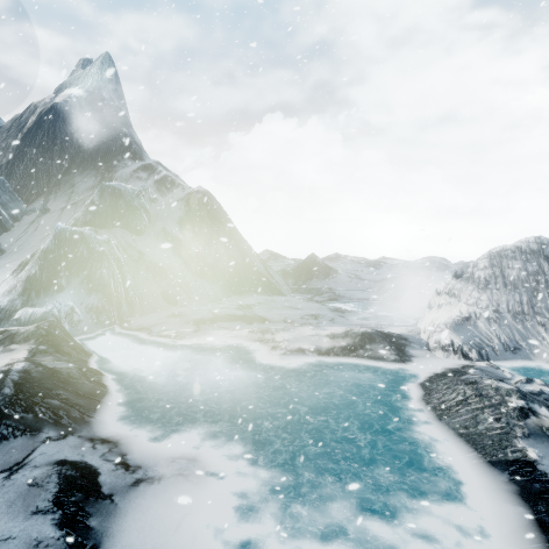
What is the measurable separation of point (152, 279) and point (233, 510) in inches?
881

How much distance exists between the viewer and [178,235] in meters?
32.2

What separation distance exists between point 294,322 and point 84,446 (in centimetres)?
1524

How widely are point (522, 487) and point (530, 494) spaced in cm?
24

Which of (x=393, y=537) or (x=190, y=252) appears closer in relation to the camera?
(x=393, y=537)

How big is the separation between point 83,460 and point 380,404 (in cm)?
835

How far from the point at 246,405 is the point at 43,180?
39.4m

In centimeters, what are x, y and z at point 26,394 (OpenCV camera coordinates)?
(-637, 305, 934)

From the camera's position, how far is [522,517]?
700 cm

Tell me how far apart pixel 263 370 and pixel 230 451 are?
5920 mm

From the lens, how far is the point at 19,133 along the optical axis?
4052 centimetres

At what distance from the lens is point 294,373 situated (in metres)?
14.4

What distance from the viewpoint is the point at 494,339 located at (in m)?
17.2

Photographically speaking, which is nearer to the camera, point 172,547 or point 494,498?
point 172,547

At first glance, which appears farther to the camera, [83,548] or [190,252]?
[190,252]

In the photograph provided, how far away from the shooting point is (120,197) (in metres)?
31.2

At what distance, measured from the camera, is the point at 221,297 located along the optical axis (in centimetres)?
3013

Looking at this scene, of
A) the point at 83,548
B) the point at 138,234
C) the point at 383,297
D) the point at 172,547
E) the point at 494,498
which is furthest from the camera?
the point at 383,297

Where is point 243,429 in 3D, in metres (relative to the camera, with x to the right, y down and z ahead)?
(-0.86, 4.00, 10.12)

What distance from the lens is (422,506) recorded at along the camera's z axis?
7.51m

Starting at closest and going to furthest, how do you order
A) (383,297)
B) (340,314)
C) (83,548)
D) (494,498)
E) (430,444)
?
(83,548), (494,498), (430,444), (340,314), (383,297)

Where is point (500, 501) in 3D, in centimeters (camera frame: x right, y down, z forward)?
(399, 402, 745)

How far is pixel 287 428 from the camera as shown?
10323 mm
